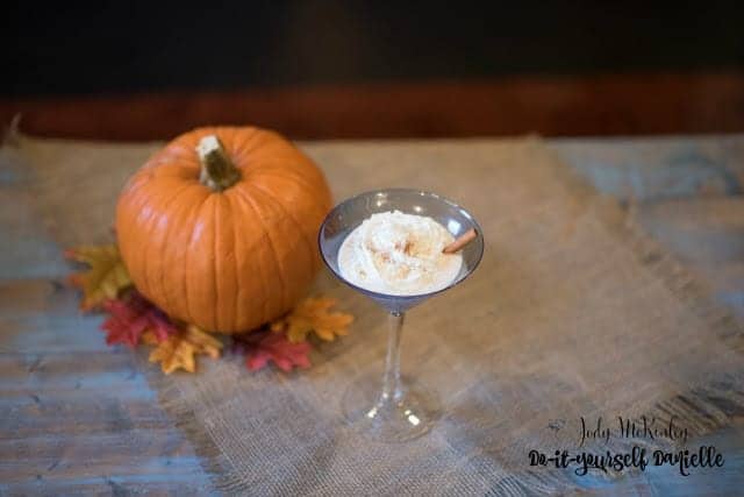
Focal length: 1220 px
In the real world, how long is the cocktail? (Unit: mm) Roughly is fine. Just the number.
176
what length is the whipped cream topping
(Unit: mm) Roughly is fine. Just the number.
84
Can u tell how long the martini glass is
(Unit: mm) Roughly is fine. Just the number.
184
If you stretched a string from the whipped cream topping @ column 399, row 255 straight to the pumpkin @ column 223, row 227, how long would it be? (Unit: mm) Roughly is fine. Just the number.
138
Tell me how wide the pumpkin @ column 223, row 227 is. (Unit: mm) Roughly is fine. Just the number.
159
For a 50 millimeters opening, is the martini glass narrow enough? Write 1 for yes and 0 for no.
0
